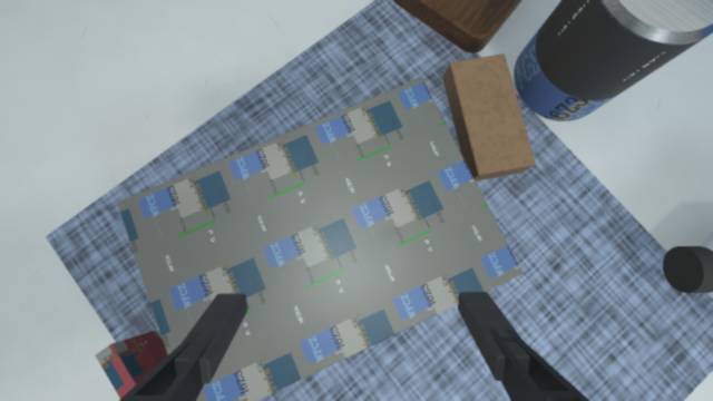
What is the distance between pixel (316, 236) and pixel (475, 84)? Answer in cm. about 16.3 cm
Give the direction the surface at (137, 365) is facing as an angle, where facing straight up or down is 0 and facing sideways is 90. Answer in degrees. about 90°
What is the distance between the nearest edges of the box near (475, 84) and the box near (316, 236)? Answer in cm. about 1.5 cm
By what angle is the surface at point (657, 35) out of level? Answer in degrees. about 46°
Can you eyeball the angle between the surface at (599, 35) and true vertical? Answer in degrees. about 0°
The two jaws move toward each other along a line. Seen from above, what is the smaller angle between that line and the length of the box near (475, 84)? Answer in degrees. about 80°
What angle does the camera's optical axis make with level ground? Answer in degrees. about 79°
